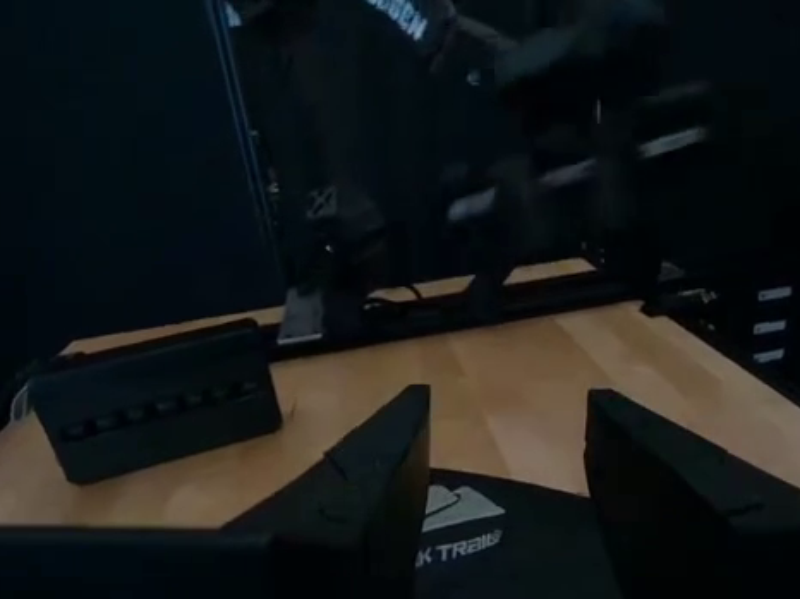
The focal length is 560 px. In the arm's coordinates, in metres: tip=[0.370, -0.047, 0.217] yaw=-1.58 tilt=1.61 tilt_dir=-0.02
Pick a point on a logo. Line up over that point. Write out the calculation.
Logo: pixel (448, 508)
Spot straight below the gripper: below the image
Error right in the image ~ -0.017 m
Error up in the image ~ 0.073 m
Image right, in the arm's axes = (cos(yaw), sin(yaw)) = (cos(-1.58), sin(-1.58)) = (-0.009, -1.000)
Image up, in the arm's axes = (-sin(yaw), cos(yaw)) = (1.000, -0.009)
Move = error right * image right + error up * image up = -0.017 * (-0.009, -1.000) + 0.073 * (1.000, -0.009) = (0.073, 0.016) m
Goal = tip + move = (0.370, -0.047) + (0.073, 0.016) = (0.443, -0.031) m
Length of the move = sqrt(0.073**2 + 0.016**2) = 0.075 m
Lined up before moving (within 0.02 m)? 0.075 >= 0.02, so no
